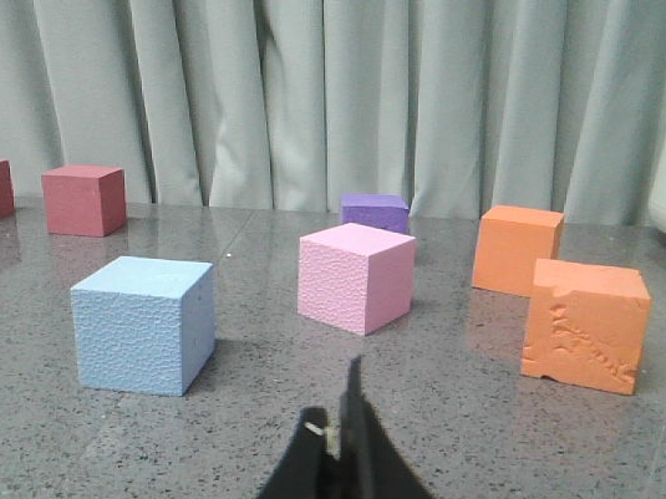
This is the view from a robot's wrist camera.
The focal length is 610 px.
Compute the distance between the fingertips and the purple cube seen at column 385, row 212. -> Approximately 443 millimeters.
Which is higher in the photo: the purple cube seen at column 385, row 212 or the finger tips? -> The purple cube seen at column 385, row 212.
